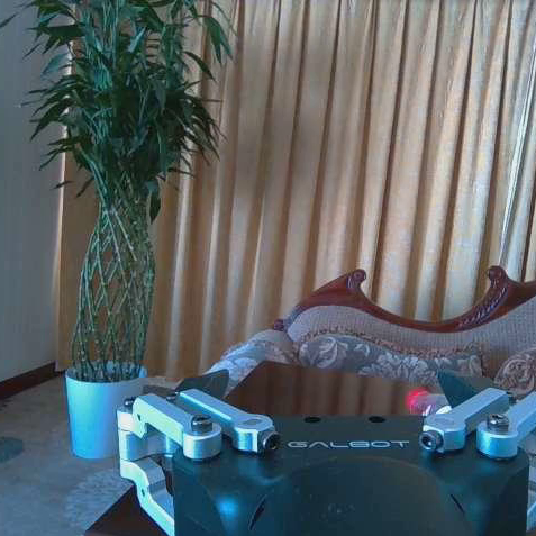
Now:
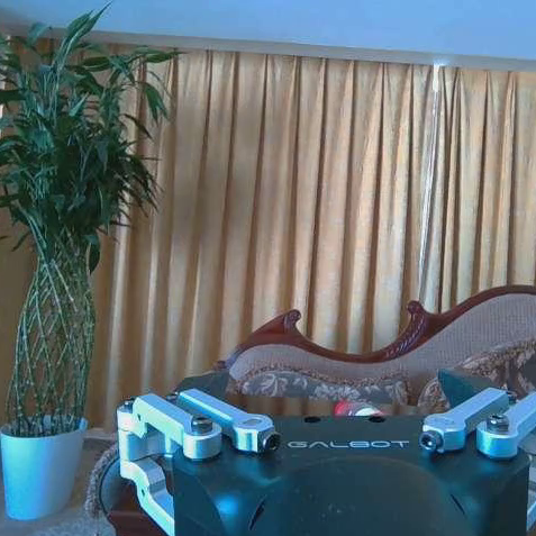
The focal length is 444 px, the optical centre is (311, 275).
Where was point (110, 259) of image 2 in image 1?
[173, 208]
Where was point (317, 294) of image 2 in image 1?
[385, 254]
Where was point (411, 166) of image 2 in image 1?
[502, 112]
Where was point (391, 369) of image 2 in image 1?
[464, 340]
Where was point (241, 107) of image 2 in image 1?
[311, 45]
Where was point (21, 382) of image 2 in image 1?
[85, 328]
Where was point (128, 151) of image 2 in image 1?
[189, 92]
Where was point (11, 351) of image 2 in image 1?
[76, 297]
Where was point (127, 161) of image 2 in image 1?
[188, 103]
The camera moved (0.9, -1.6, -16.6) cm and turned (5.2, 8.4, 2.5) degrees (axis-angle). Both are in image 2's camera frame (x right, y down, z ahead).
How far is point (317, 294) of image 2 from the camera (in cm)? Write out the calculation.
Same point in image 1: (385, 254)
Lens distortion: small
Corrected for the turn = (385, 254) rotated by (-5.2, -8.4, -2.5) degrees = (319, 293)
Shift in x = 319 - 317 = 2 px, too small to triangulate
Depth ~ 258.8 cm
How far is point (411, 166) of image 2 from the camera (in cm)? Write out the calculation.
Same point in image 1: (502, 112)
Lens distortion: small
Corrected for the turn = (502, 112) rotated by (-5.2, -8.4, -2.5) degrees = (419, 157)
Shift in y = 157 - 166 = -9 px, too small to triangulate
Depth ~ 259.2 cm
